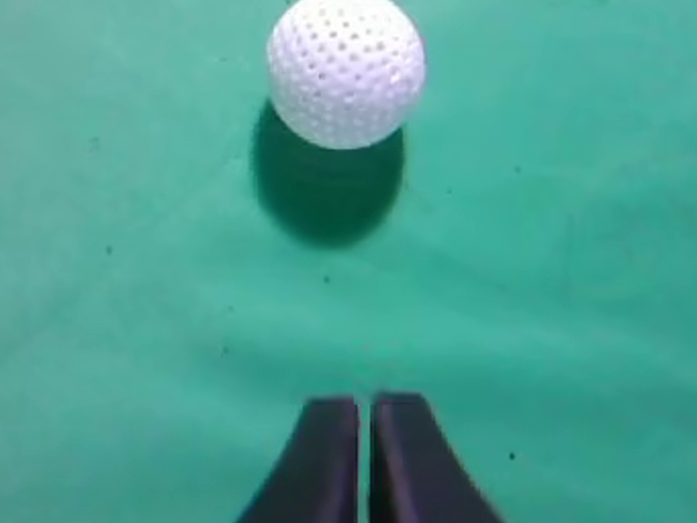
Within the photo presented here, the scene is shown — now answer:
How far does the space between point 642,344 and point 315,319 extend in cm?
8.6

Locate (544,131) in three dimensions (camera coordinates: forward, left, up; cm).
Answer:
(27.5, -5.4, 3.6)

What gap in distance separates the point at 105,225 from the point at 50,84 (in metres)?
0.041

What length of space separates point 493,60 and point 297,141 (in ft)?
0.199

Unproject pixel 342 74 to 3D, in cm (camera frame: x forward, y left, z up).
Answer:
(22.9, 0.1, 4.3)

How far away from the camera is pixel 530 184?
0.271 metres

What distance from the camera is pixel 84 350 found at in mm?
250

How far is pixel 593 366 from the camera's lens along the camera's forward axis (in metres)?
0.264

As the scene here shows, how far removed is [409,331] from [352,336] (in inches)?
0.59

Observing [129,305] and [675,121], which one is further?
[675,121]

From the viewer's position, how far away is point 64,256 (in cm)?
25.3

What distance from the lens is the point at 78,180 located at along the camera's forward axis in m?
0.257

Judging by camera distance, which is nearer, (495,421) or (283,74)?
(283,74)

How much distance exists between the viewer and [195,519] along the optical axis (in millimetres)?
245

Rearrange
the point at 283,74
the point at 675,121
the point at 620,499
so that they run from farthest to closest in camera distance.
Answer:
the point at 675,121
the point at 620,499
the point at 283,74

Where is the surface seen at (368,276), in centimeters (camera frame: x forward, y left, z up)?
(26.1, -0.5, -0.4)

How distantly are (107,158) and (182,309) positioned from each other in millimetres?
44

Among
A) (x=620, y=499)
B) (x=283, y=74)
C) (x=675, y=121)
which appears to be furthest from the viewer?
(x=675, y=121)

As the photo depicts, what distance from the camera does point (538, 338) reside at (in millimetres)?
263

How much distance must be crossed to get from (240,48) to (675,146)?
0.123m

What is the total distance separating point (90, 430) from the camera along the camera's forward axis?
246mm

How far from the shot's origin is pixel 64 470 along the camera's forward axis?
244mm
